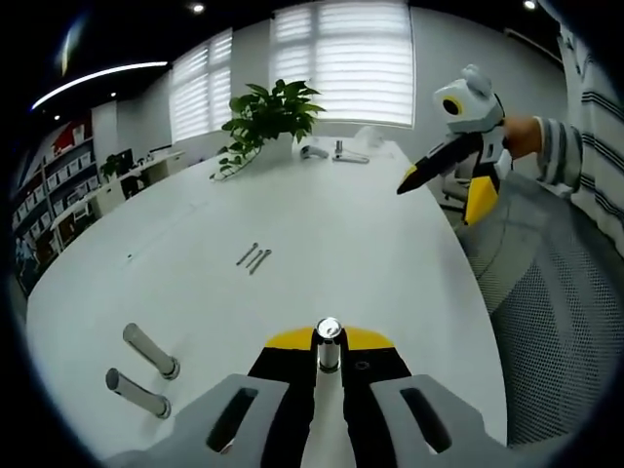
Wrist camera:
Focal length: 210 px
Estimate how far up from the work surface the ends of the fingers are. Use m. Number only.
0.06
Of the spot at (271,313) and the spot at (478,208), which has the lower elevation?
spot at (271,313)
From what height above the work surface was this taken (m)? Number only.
0.17
